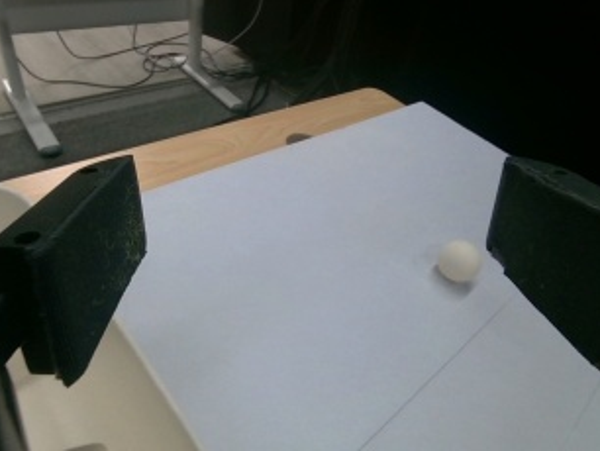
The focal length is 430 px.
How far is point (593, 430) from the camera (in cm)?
32.3
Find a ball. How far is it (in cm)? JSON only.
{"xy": [459, 261], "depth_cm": 38.9}
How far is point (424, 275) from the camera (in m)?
0.413
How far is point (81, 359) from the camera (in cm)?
7.3
